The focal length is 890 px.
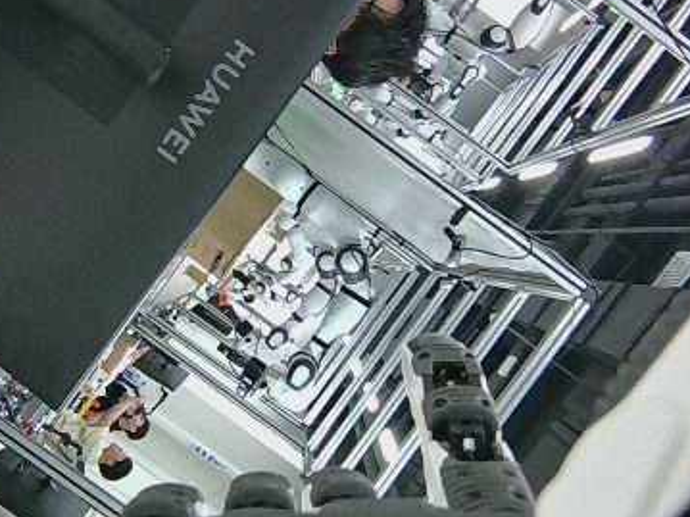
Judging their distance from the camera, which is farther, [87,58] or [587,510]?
[87,58]

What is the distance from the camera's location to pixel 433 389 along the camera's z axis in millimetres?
203

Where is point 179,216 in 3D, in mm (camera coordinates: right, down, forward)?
(-128, -33, 686)

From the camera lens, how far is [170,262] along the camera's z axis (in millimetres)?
690

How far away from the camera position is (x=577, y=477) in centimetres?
9.5

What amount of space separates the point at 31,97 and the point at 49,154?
0.048 metres

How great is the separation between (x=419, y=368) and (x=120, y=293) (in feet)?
1.678

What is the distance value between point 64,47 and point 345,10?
220 mm

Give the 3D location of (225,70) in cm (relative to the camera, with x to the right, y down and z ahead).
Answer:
(-9.2, -14.4, 68.4)

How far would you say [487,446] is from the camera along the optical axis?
183 millimetres

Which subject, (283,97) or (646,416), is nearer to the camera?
(646,416)

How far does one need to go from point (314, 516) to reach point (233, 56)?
1.965 feet

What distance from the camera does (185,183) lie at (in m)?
0.685

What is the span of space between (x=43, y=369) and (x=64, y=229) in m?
0.114

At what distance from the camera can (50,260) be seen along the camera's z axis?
69.0cm

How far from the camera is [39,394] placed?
0.696 meters

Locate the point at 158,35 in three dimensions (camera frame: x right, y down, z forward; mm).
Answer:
(-144, -172, 684)

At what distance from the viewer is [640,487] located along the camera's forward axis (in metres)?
0.090

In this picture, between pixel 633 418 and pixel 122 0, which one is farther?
pixel 122 0

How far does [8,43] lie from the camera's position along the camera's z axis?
27.36 inches
